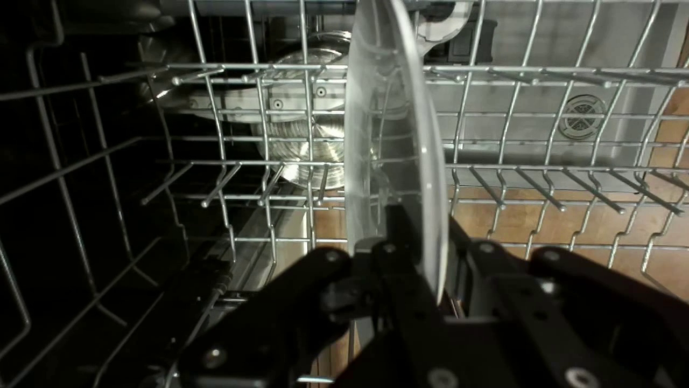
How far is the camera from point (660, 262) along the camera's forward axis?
1.030 m

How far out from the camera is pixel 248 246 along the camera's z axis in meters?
0.416

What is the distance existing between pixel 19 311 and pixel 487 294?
27.4cm

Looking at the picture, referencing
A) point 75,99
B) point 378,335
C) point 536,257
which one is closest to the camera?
point 378,335

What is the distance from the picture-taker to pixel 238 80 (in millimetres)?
325

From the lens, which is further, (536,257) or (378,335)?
(536,257)

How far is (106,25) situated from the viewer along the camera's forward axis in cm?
27.3

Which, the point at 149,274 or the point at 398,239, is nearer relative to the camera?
the point at 398,239

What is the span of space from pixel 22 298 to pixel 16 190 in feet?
0.219

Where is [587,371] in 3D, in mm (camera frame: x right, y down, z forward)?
(43, 32, 71)

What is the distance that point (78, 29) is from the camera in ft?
0.838

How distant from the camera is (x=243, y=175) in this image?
15.97 inches

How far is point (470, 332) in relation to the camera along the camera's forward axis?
93mm

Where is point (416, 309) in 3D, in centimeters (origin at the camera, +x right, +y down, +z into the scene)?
(1.6, 2.7, 9.2)

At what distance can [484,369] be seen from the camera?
82 mm

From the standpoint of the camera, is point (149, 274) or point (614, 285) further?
point (149, 274)

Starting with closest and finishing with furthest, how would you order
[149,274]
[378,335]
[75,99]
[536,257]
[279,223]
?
[378,335], [536,257], [75,99], [149,274], [279,223]

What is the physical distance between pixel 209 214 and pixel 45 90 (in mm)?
176

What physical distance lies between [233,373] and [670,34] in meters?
0.826

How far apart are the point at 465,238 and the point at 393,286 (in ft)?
0.164

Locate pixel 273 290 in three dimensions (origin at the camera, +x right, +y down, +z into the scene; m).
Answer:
(-0.019, 0.025, 0.105)

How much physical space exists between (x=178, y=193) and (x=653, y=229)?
1139 millimetres

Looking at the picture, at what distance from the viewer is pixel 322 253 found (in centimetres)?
12.1
